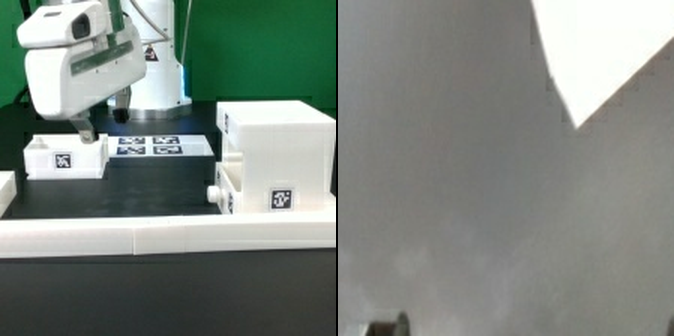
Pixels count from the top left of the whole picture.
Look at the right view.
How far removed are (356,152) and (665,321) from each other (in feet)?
0.580

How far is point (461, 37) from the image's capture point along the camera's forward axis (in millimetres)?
134

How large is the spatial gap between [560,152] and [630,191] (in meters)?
0.041

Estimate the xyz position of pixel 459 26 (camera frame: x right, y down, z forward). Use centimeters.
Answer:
(-2.0, -3.4, 13.3)

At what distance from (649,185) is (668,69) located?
3.5 centimetres

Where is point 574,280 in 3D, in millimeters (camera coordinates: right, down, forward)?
(38, 35, 168)

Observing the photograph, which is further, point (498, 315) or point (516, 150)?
point (498, 315)

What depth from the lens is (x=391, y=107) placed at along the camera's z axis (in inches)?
5.43

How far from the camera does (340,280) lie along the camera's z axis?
0.155 metres

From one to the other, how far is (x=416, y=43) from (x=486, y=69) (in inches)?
1.18

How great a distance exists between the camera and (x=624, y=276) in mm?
171

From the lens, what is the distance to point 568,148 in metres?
0.150

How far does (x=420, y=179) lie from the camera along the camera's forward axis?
147mm

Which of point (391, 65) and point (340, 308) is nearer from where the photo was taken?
point (391, 65)

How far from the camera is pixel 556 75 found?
0.459 feet

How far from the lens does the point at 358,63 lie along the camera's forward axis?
5.22 inches

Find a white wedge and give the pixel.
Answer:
[632, 36]
